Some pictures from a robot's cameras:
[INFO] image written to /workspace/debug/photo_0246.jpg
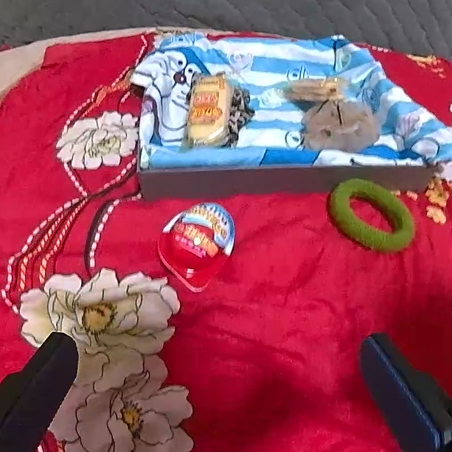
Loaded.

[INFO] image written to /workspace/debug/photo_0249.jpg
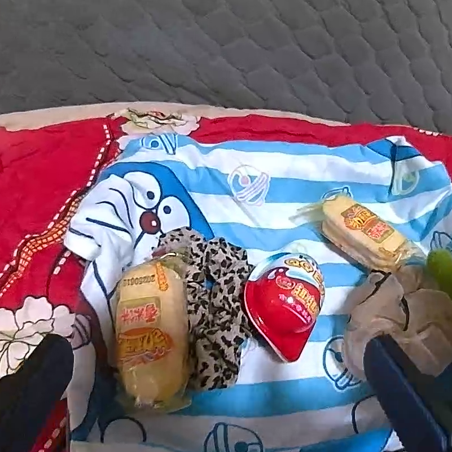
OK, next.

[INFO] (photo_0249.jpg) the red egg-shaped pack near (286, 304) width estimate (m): 0.048
